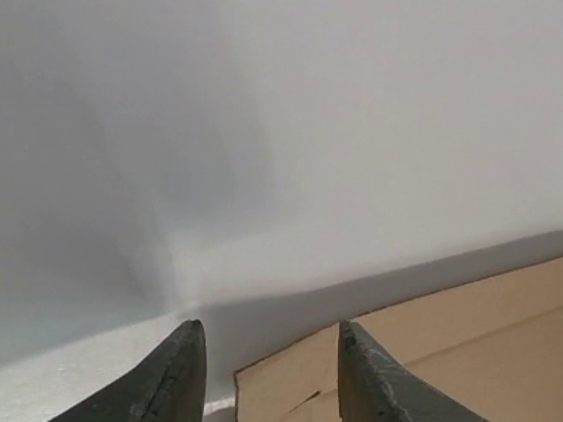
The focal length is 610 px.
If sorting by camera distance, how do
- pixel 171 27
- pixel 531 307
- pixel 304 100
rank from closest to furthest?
pixel 171 27
pixel 304 100
pixel 531 307

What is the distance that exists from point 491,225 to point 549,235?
4.0 cm

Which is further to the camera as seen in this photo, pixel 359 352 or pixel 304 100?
pixel 304 100

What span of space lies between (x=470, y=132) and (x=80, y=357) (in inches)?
5.59

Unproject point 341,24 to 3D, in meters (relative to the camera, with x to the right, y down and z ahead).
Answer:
(0.016, -0.049, 0.165)

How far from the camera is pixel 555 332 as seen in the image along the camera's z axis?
269 mm

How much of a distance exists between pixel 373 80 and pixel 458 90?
0.04 meters

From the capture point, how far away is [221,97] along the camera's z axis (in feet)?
0.49

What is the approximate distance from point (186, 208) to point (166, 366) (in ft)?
0.17

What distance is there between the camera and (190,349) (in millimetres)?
121

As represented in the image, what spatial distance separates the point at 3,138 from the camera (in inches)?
4.83

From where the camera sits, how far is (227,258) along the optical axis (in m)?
0.16

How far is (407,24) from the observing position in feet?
0.59

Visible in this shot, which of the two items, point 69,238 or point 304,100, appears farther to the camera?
point 304,100

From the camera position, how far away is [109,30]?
0.13 m

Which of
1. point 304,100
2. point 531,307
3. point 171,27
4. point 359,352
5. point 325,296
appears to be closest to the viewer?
point 359,352

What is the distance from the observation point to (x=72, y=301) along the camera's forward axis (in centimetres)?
13.8

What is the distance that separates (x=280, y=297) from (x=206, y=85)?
6.4cm

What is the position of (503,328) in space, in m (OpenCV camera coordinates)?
(0.090, 0.048, 0.243)

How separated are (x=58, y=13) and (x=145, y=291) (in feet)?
0.21

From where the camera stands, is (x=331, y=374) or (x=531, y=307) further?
(x=531, y=307)

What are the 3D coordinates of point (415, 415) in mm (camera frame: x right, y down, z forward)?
(19, 30, 85)

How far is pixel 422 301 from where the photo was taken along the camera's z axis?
0.21 meters
